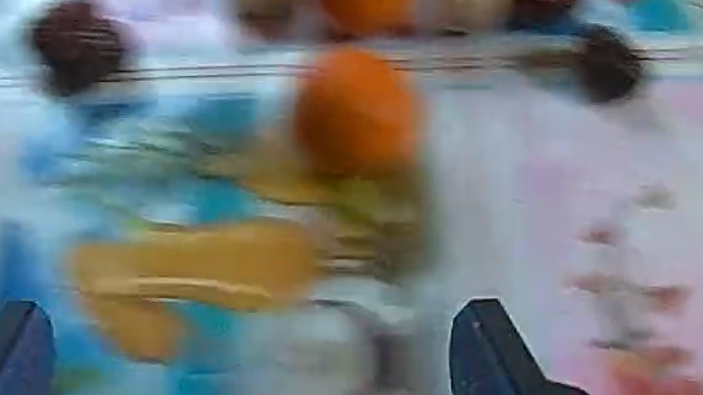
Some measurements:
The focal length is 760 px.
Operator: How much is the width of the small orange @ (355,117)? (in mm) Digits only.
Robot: 32
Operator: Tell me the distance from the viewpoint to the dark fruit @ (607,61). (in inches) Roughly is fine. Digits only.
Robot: 8
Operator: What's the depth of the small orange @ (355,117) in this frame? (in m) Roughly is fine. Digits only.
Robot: 0.19
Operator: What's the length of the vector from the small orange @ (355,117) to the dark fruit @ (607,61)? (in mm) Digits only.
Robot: 80
